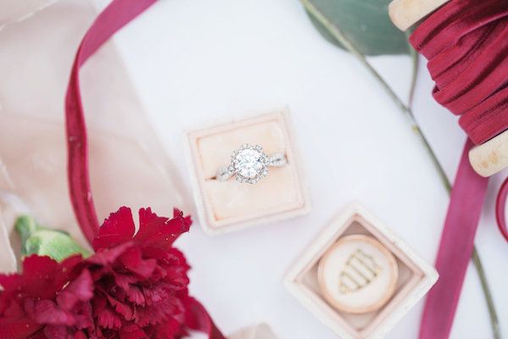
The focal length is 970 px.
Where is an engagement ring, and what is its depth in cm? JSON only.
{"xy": [250, 164], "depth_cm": 31.3}
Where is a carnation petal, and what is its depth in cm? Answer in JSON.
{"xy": [161, 228], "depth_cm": 26.7}
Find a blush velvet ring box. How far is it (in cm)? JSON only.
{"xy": [245, 195], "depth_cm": 32.3}
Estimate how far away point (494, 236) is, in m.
0.335
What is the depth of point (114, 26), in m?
0.335
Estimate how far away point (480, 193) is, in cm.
33.1
